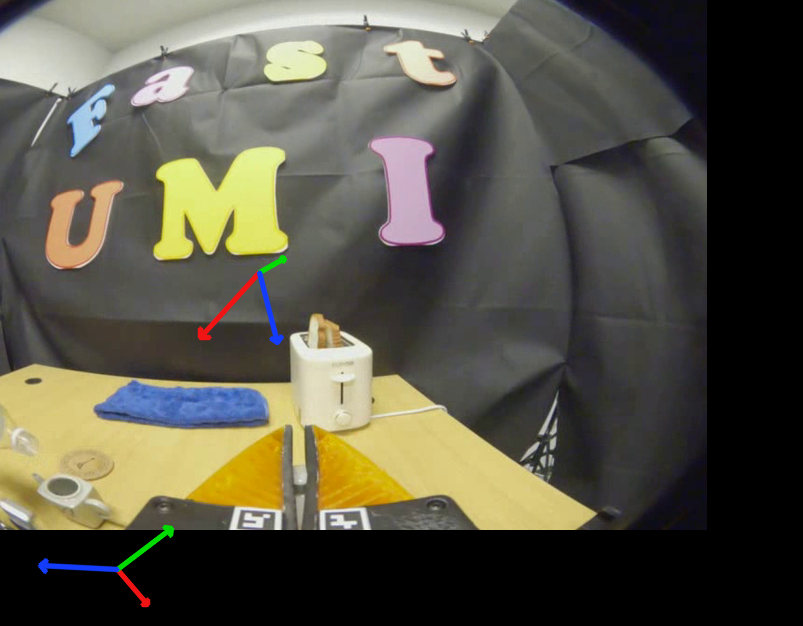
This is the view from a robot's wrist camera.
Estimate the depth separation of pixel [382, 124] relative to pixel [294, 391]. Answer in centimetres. roughly 20.8 centimetres
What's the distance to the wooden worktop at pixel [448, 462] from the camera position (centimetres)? roughly 31.1 centimetres
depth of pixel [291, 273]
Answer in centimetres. roughly 65.8 centimetres
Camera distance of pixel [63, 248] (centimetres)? roughly 58.7 centimetres
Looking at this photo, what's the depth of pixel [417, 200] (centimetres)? roughly 64.9 centimetres
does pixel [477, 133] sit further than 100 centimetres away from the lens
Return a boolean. false
